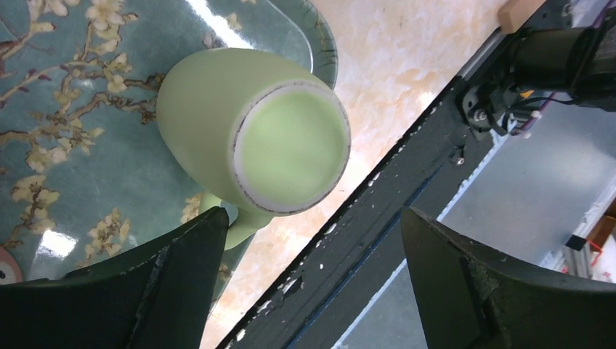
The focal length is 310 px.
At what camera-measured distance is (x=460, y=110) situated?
0.334 metres

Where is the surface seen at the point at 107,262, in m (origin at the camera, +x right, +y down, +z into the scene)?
(-0.056, 0.024, 0.084)

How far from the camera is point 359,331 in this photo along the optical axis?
364 mm

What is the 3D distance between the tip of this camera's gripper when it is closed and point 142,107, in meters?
0.122

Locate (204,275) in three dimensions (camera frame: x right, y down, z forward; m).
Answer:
(-0.041, 0.038, 0.117)

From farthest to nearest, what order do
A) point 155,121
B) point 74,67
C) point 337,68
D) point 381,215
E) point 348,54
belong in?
point 381,215 → point 348,54 → point 337,68 → point 155,121 → point 74,67

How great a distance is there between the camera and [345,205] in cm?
30.1

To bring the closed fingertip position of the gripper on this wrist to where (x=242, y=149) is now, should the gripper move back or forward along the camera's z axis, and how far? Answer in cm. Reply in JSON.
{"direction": "back", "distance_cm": 3.4}

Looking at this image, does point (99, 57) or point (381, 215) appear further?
point (381, 215)

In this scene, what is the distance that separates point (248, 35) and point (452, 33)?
0.683 feet

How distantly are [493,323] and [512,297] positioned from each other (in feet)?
0.039

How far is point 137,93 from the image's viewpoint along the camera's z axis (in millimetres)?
181

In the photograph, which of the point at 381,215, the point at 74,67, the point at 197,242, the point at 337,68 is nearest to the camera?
the point at 197,242

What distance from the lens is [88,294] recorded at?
5.7 cm

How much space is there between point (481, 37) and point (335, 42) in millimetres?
182

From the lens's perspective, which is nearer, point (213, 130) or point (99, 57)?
point (213, 130)

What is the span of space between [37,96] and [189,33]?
0.085 metres

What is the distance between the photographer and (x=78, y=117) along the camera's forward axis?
169 millimetres

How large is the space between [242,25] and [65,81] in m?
0.104

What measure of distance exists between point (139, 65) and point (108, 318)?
157mm

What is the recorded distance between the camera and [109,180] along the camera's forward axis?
0.187 m

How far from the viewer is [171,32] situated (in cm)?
18.0

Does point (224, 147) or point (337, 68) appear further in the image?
point (337, 68)

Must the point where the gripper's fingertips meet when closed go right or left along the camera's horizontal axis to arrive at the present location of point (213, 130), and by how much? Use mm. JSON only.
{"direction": "left", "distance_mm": 38}

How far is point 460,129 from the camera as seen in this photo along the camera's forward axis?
34.5 centimetres

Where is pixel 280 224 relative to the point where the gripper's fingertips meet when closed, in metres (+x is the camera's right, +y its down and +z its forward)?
(-0.027, 0.023, 0.118)

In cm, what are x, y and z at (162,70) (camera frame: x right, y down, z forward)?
(-8.9, -6.1, 18.4)
